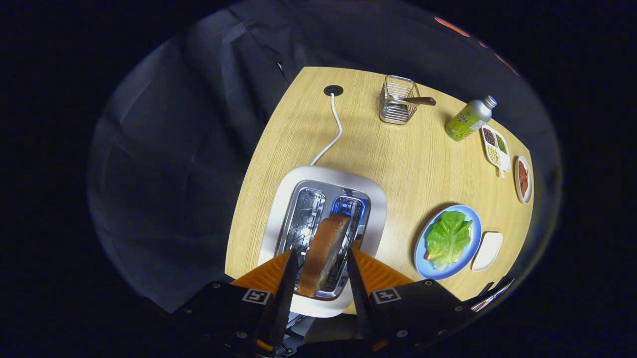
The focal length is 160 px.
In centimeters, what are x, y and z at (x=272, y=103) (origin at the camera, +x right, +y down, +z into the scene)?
(-26.4, -48.8, 71.6)

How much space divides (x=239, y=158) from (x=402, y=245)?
753 millimetres

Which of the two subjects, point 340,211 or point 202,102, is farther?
point 202,102

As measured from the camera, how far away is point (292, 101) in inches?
16.01

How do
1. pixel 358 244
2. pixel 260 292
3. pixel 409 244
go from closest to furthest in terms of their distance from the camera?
pixel 260 292 → pixel 358 244 → pixel 409 244

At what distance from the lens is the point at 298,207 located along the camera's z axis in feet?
0.613

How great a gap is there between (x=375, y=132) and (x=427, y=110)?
0.195 m

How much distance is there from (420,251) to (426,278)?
0.081 metres

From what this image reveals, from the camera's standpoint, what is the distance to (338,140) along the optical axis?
362 millimetres

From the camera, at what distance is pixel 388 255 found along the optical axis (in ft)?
0.976

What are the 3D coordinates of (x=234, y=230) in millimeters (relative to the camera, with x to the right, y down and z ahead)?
(-226, 132, 358)

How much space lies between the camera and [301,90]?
411mm

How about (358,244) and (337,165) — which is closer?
(358,244)

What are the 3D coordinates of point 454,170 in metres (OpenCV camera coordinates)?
(0.323, -0.041, 0.307)

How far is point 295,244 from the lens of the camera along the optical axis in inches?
7.26

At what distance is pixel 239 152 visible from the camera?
68.2 cm

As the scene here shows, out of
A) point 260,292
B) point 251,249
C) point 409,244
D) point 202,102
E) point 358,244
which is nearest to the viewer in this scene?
point 260,292

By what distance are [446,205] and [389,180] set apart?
0.523ft

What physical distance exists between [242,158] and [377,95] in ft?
2.162

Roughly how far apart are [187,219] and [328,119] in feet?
2.118

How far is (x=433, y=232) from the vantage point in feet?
0.872

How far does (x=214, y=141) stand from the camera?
52.3 cm

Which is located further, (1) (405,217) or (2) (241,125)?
(2) (241,125)
